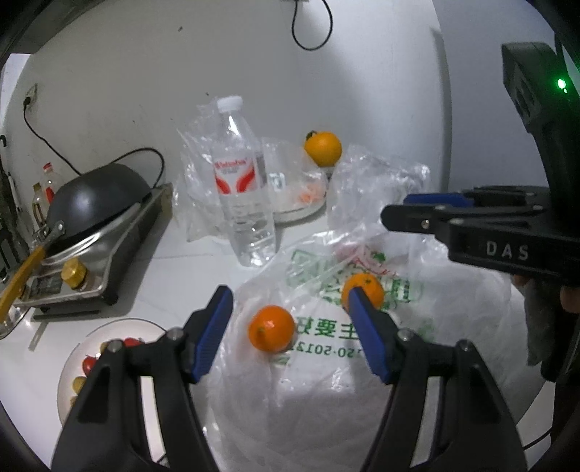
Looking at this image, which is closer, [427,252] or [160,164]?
[427,252]

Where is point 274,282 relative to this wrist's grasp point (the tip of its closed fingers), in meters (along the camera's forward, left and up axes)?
(0.103, 0.014, -0.016)

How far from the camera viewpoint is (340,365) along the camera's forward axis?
0.167m

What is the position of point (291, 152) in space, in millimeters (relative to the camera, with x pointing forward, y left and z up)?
(384, -7, 149)

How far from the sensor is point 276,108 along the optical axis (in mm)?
537

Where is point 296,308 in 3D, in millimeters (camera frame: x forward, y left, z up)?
(230, -9, -79)

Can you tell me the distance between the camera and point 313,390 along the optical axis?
14.9 centimetres

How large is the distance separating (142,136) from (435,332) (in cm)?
73.9

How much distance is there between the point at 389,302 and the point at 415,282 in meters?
0.046

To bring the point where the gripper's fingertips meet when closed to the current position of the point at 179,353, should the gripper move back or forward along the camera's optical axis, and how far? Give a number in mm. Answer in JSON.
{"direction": "back", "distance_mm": 65}

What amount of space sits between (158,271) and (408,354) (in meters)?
0.368

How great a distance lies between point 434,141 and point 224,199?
0.815 metres

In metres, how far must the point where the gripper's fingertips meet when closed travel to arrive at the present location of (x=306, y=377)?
0.093

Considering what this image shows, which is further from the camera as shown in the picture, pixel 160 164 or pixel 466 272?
pixel 160 164

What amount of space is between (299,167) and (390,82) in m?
0.505

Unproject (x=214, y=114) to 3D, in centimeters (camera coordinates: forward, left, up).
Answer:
(37.3, 14.4, 23.4)

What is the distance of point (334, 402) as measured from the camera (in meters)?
0.136

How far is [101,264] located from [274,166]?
324 millimetres

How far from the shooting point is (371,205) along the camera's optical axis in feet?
0.841

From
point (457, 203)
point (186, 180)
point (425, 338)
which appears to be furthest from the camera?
point (186, 180)

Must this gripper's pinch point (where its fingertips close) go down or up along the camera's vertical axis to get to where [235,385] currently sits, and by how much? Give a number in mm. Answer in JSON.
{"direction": "down", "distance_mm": 84}

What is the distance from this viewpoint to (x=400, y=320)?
0.196m

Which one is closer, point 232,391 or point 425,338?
point 232,391

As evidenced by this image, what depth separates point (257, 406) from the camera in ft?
0.436

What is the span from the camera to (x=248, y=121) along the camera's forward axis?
0.538 m

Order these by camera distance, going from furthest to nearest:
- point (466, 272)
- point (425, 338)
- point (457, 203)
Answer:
point (466, 272) → point (425, 338) → point (457, 203)

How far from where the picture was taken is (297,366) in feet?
0.561
